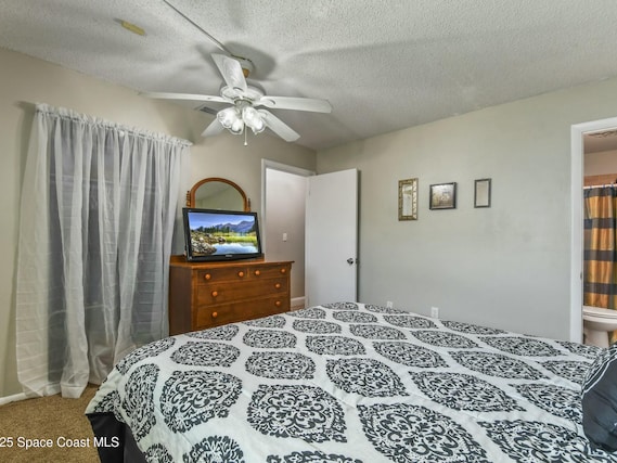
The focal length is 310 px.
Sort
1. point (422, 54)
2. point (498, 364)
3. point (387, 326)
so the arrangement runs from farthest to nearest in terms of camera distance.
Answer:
point (422, 54) > point (387, 326) > point (498, 364)

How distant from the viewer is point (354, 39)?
195 cm

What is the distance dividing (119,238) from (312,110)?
6.16 ft

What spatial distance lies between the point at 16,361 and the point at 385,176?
364 cm

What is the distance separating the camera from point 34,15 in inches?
73.0

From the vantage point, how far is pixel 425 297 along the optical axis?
3.35m

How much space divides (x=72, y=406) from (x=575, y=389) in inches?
111

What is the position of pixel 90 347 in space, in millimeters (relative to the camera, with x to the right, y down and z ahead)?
(-1671, 892, 2467)

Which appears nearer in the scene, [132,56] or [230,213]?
[132,56]

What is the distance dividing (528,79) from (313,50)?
5.68 feet

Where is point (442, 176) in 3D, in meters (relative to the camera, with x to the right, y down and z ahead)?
(1.43, -0.59, 3.24)

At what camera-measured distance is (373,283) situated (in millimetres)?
3775

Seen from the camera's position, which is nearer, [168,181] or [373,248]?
[168,181]

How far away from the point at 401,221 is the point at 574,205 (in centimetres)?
155

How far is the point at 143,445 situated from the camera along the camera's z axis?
1092 mm

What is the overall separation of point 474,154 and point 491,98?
525 millimetres

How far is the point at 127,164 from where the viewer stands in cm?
262

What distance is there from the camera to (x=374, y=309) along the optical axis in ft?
7.14

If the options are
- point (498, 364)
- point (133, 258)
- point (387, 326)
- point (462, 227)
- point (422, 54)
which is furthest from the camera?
point (462, 227)

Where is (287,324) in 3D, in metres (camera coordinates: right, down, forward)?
(-0.12, 0.54, 1.81)

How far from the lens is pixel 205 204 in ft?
10.5

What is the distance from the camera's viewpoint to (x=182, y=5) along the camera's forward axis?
5.62 ft

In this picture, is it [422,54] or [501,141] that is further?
[501,141]
